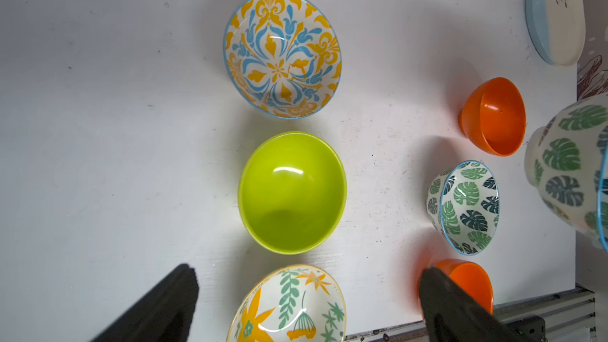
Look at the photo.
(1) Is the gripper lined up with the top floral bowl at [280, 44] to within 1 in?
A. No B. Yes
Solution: A.
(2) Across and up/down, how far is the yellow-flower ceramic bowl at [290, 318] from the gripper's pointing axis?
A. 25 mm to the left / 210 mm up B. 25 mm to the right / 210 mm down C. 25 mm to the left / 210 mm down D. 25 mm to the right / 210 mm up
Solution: C.
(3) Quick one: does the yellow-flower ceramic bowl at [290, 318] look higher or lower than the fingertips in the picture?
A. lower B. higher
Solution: A.
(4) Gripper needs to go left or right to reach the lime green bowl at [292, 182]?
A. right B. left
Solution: B.
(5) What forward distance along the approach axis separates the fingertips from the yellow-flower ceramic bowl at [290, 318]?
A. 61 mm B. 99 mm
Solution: B.
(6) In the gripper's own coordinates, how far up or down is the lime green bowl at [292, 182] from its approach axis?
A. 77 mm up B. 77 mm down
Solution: B.
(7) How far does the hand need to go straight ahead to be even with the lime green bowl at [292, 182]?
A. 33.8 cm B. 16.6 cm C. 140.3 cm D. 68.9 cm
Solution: B.
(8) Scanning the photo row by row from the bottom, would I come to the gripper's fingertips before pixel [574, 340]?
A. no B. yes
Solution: A.
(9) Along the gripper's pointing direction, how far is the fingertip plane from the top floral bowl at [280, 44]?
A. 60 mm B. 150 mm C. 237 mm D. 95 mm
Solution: C.
